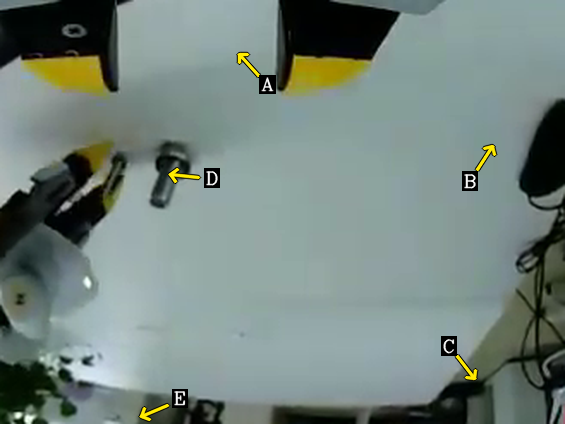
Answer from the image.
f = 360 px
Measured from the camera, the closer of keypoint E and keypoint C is keypoint E.
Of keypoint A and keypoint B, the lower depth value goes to keypoint A.
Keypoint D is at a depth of 32.9 centimeters.
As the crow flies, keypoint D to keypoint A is 13.0 centimeters.
